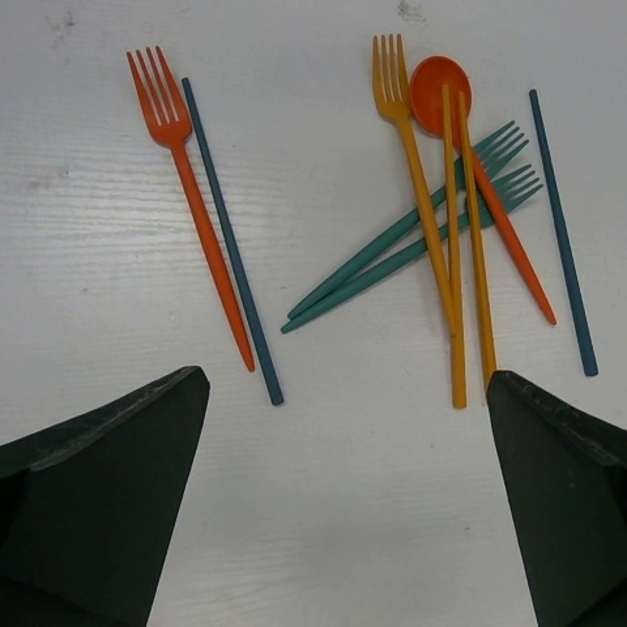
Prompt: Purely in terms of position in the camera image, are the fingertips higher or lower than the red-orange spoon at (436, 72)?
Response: lower

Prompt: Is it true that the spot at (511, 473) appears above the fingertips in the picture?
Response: no

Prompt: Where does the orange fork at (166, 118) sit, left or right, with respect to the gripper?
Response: left

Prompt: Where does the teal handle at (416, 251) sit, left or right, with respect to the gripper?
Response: right

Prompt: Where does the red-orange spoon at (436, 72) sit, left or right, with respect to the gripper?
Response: right

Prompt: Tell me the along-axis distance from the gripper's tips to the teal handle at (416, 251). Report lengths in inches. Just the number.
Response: 5.4

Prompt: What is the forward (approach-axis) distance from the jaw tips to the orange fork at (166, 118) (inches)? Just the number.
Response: 6.9

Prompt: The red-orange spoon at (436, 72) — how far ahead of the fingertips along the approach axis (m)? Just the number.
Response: 0.221

